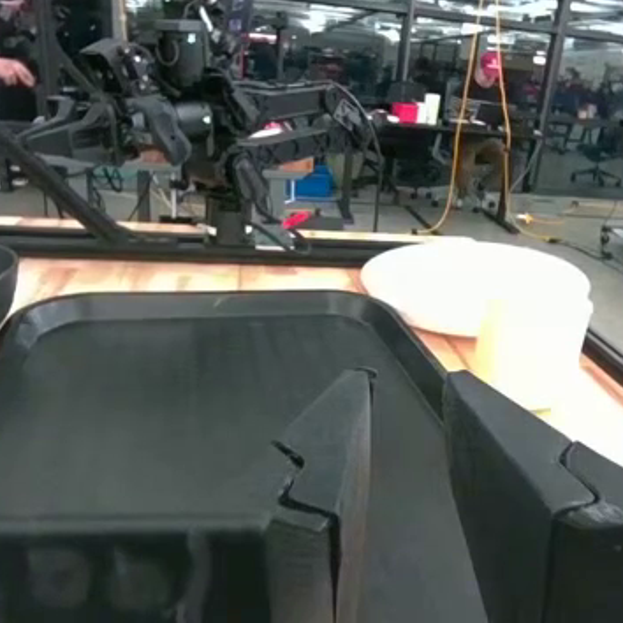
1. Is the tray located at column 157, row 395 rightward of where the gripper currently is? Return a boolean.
False
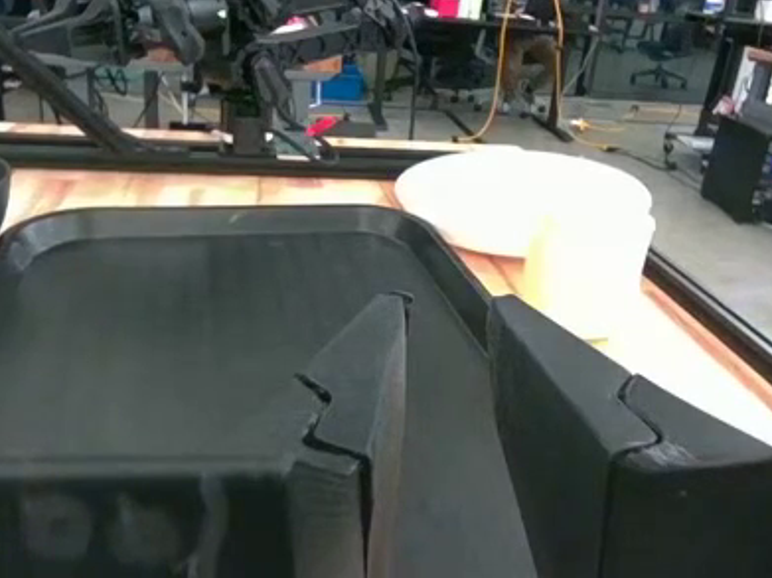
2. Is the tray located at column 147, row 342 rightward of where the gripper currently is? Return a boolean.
False
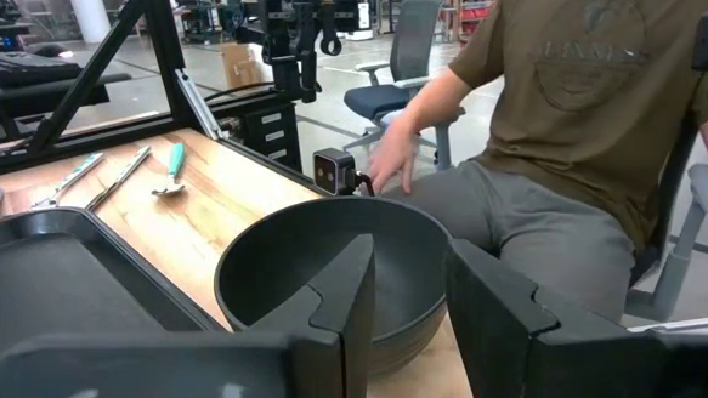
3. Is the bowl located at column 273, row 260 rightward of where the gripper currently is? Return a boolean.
False
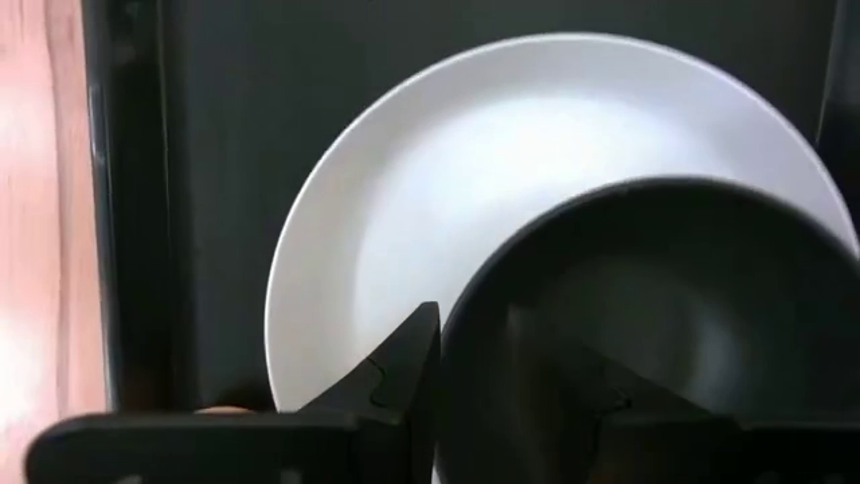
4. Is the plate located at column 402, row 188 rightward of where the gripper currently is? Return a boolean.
False
